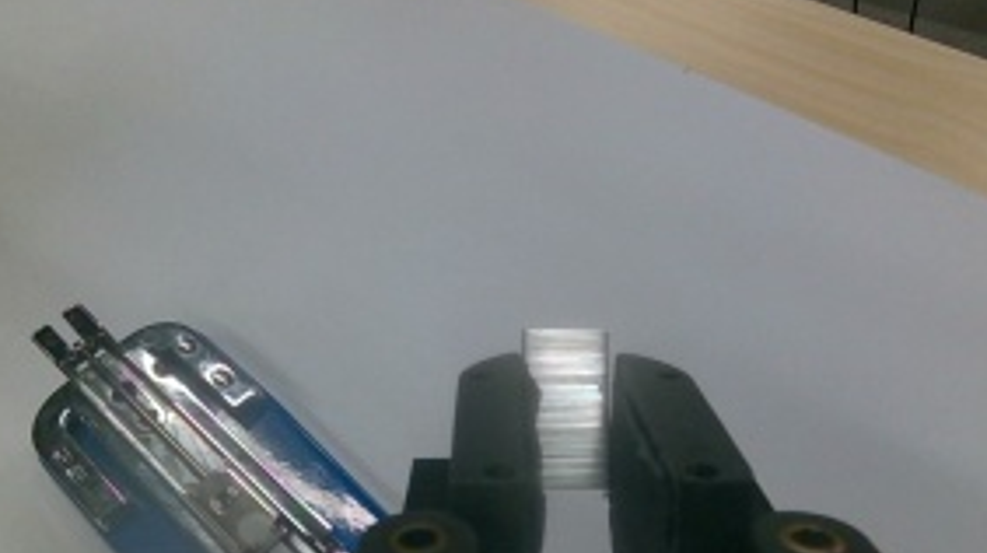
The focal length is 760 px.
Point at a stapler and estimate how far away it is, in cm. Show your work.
Pixel: (180, 460)
Edges: (109, 541), (260, 390)
Size in the image = sqrt((260 - 109)^2 + (541 - 390)^2) = 214 px
Physical size ≈ 5.4 cm
Distance = focal length * physical size / size in the image = 760 * 5.4 / 214 = 19.2 cm
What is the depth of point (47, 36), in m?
0.343
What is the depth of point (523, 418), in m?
0.089
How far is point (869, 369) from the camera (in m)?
0.218
